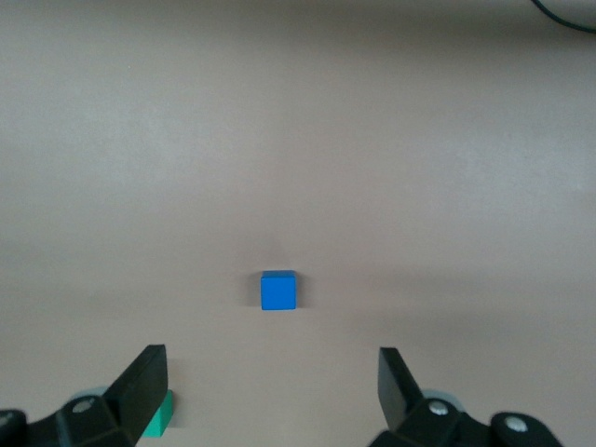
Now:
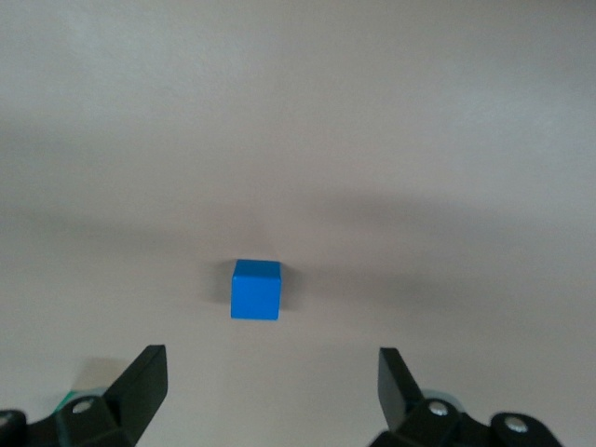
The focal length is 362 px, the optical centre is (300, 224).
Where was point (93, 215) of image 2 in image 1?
[162, 247]
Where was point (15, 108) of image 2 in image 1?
[114, 180]
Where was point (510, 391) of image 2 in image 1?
[489, 363]
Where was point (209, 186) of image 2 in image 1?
[240, 220]
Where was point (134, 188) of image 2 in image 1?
[190, 226]
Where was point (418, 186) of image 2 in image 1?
[385, 206]
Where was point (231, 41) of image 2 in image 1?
[249, 125]
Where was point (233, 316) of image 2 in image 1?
[264, 308]
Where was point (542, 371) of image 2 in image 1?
[510, 343]
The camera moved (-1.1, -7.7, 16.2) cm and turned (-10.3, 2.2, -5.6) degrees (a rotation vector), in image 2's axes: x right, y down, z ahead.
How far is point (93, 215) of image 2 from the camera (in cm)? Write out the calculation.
In image 1: (162, 247)
Lens distortion: small
Corrected for the turn = (162, 247) rotated by (10.3, -2.2, 5.6) degrees = (146, 167)
Parallax in x = 146 - 93 = 53 px
Pixels from centre = 146 - 300 = -154 px
Depth = (focal length * move right - pixels from centre * move ahead) / parallax = (362 * (-1.1) - (-154) * 16.2) / 53 = (-398.2 - (-2494.8)) / 53 = 2096.6 / 53 = 39.6 cm
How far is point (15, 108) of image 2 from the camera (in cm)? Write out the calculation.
In image 1: (114, 180)
Lens distortion: small
Corrected for the turn = (114, 180) rotated by (10.3, -2.2, 5.6) degrees = (96, 90)
Parallax in x = 96 - 15 = 81 px
Pixels from centre = 96 - 300 = -204 px
Depth = (focal length * move right - pixels from centre * move ahead) / parallax = (362 * (-1.1) - (-204) * 16.2) / 81 = (-398.2 - (-3304.8)) / 81 = 2906.6 / 81 = 35.9 cm
